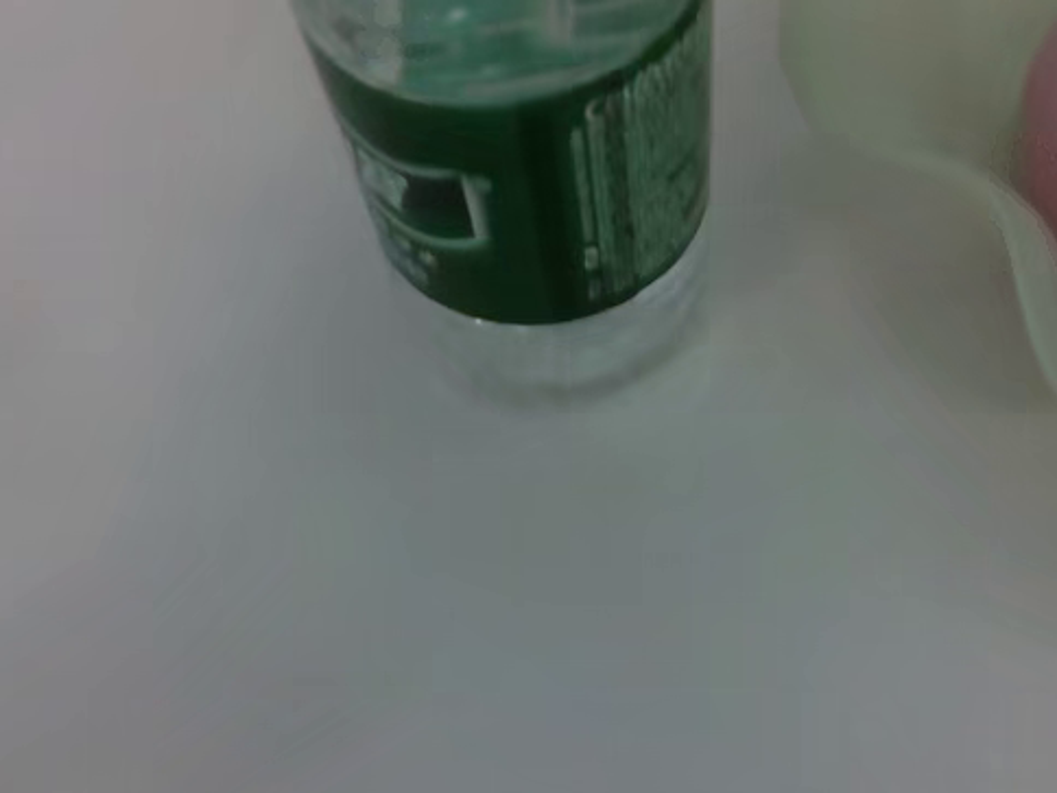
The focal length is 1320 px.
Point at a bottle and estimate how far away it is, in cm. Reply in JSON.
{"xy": [527, 175], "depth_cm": 18.8}
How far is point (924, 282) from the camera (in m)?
0.254
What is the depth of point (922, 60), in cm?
26.5
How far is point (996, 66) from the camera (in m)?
0.255
